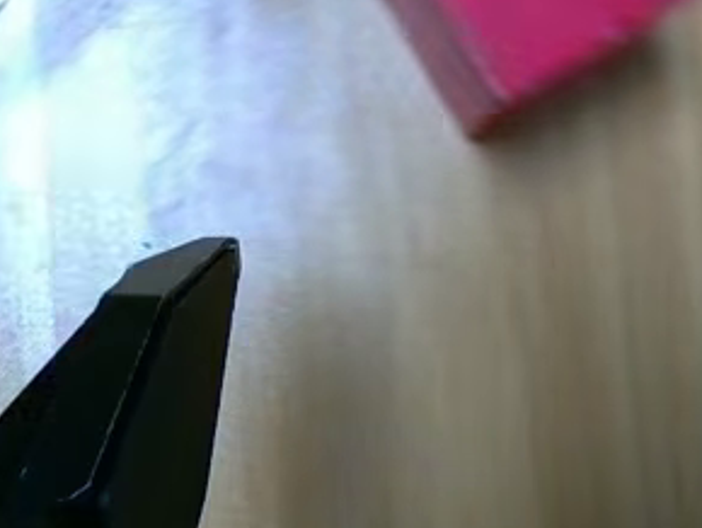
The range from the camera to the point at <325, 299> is 17.7 cm.
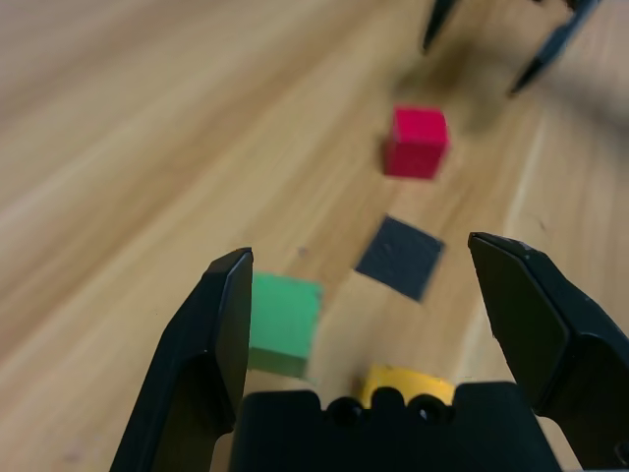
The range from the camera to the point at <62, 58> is 36.5 cm.
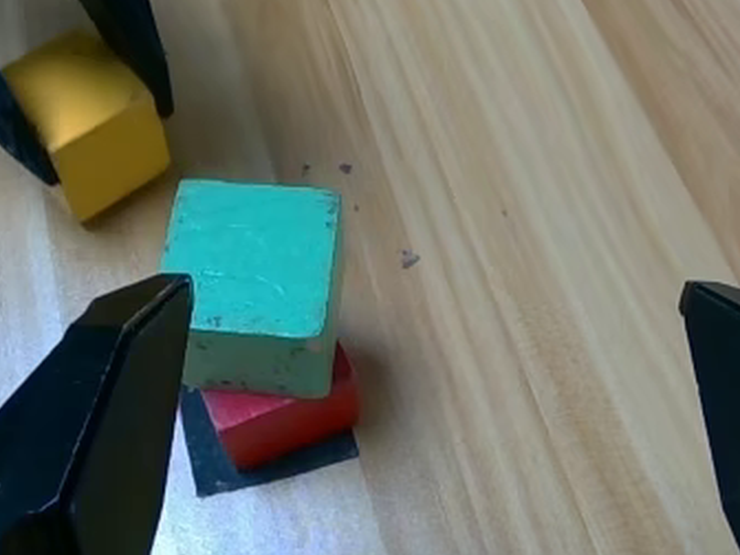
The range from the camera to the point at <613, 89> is 33.1 cm.
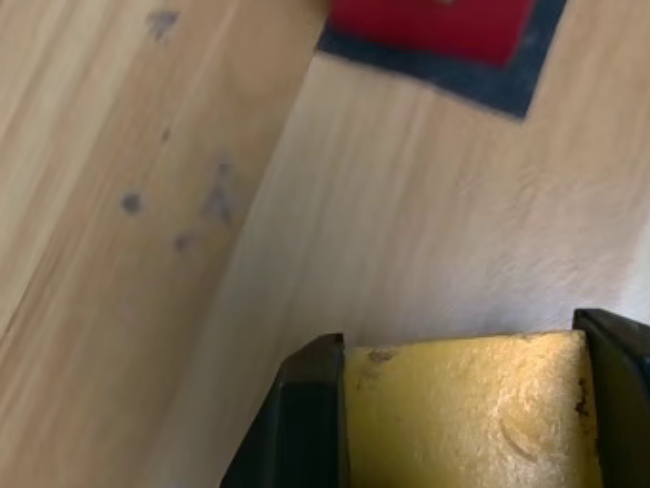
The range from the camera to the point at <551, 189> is 16.1 cm.
